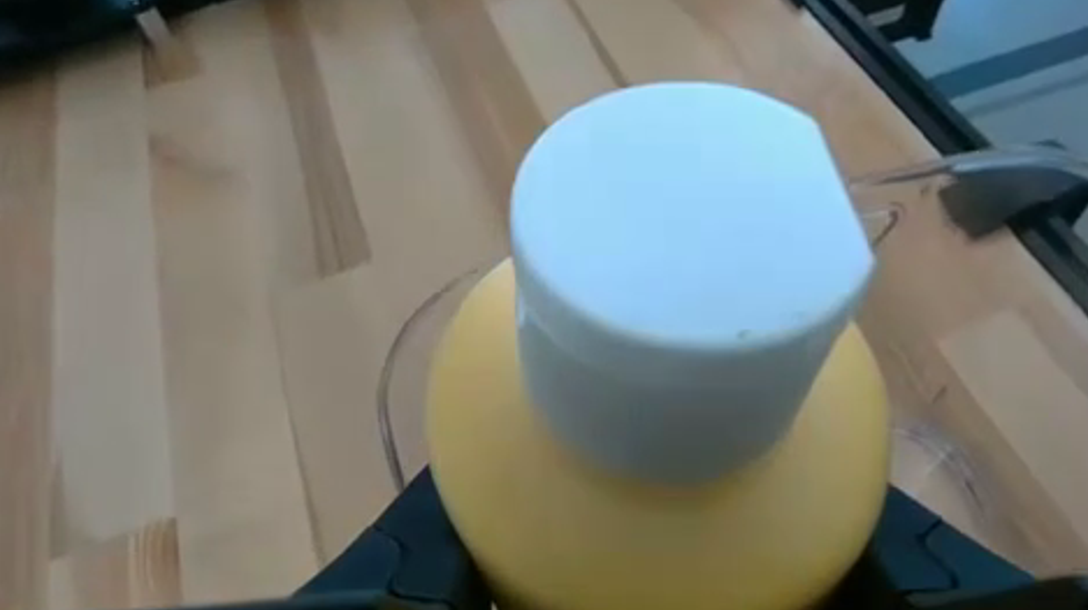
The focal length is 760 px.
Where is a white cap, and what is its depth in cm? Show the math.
Location: (694, 253)
Endpoints: (519, 293), (871, 270)
Apparent span = √((871 − 519)² + (293 − 270)²) = 353 px
True span ≈ 2.6 cm
Distance from the camera = focal length × true span ÷ apparent span = 760 × 2.6 ÷ 353 = 5.6 cm
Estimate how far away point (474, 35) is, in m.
0.382
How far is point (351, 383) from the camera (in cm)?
27.7
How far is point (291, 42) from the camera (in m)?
0.394
